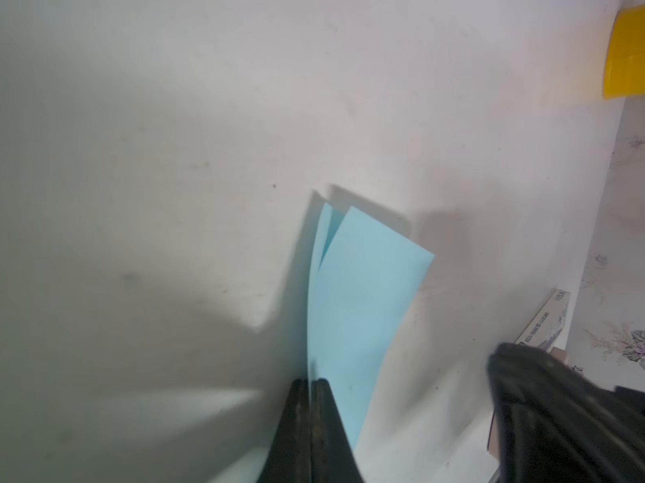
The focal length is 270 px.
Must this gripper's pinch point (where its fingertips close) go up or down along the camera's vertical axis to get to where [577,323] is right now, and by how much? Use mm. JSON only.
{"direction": "down", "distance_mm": 124}

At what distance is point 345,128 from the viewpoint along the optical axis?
0.09 m

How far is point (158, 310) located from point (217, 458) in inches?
2.03

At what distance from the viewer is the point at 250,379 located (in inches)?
3.36

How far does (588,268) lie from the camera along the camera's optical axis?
2.023 ft

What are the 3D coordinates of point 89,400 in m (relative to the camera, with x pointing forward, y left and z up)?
(0.058, 0.052, -0.033)

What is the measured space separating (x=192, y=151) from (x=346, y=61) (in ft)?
0.18

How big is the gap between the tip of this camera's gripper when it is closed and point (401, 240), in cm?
6.4

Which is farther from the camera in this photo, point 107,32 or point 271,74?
point 271,74

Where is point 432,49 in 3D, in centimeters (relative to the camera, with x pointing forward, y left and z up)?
(10.9, -4.4, 7.2)

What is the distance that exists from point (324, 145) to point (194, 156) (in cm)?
3.8

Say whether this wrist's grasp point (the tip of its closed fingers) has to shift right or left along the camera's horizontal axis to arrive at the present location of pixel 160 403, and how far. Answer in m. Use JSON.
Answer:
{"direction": "left", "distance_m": 0.038}

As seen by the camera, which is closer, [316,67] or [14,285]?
[14,285]

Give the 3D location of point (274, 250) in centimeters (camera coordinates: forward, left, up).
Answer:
(8.1, 1.5, -0.2)

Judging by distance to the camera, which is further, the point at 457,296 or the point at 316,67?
the point at 457,296

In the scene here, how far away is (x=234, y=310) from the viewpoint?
3.02 inches

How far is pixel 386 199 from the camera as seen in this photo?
10.8cm

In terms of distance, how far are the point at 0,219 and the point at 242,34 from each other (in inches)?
2.31

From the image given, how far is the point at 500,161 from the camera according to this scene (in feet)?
0.58

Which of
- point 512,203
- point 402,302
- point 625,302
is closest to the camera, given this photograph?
point 402,302

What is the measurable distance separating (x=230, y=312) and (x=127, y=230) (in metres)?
0.03

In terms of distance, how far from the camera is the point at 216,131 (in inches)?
2.49

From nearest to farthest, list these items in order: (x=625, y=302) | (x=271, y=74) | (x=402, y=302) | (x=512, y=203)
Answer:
(x=271, y=74)
(x=402, y=302)
(x=512, y=203)
(x=625, y=302)

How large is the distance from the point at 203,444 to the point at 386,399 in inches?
3.68

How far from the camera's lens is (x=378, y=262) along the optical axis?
10.9 cm

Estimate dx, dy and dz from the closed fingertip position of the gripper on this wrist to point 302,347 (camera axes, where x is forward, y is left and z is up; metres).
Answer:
(0.001, 0.004, 0.014)

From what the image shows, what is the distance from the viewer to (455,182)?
0.14 metres
